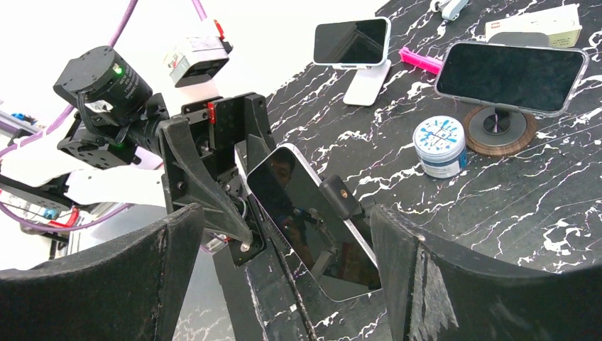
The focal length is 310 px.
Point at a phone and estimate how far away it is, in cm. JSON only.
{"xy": [517, 78], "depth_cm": 36.4}
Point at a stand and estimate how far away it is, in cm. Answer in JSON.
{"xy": [362, 92], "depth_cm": 59.4}
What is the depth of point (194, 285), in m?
0.582
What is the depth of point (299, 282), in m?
0.484
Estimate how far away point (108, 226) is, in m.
0.818
